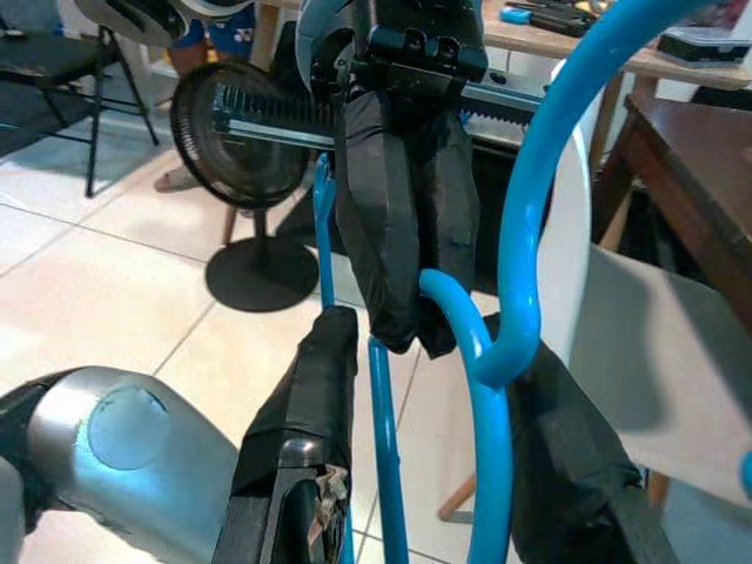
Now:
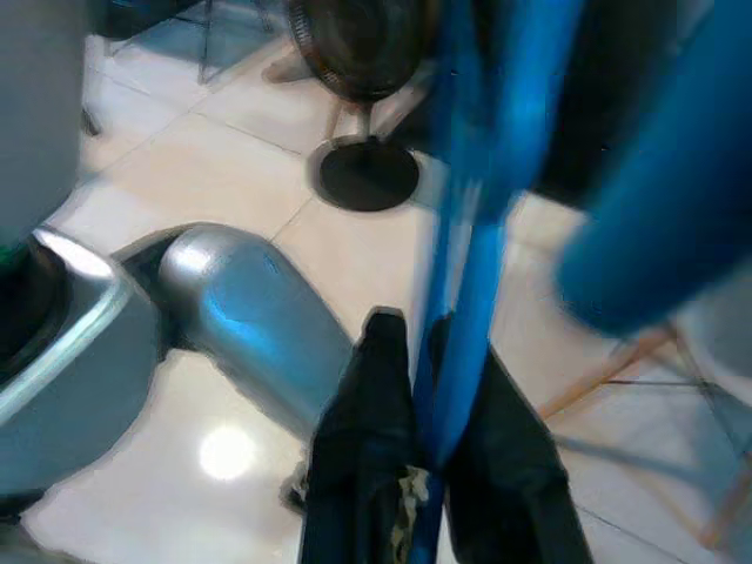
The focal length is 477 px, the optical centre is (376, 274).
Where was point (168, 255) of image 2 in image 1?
[37, 412]
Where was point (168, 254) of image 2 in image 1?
[37, 410]
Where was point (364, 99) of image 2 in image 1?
[258, 205]
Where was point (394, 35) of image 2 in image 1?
[279, 149]
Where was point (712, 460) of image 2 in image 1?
hidden
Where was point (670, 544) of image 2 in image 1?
out of view
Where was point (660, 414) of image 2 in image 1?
hidden
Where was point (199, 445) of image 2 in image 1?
out of view
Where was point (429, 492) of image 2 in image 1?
on the gripper
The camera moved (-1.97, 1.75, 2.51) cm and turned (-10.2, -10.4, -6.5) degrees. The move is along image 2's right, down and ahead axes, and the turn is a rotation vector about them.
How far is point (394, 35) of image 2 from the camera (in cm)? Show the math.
Match in image 1: (279, 149)
Lens distortion: small
With the camera's turn undone = (279, 149) rotated by (10.2, 10.4, 6.5) degrees = (384, 50)
Shift in y = 50 - 35 = 15 px
Pixels from centre = 50 - 274 = -224 px
Depth = (focal length * move down - pixels from centre * move ahead) / shift = (477 * 1.75 - (-224) * 2.51) / 15 = (834.75 - (-562.24)) / 15 = 1396.99 / 15 = 93.1 cm
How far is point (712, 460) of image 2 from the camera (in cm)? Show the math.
Match in image 1: hidden, so can't triangulate
Estimated depth: about 88.8 cm
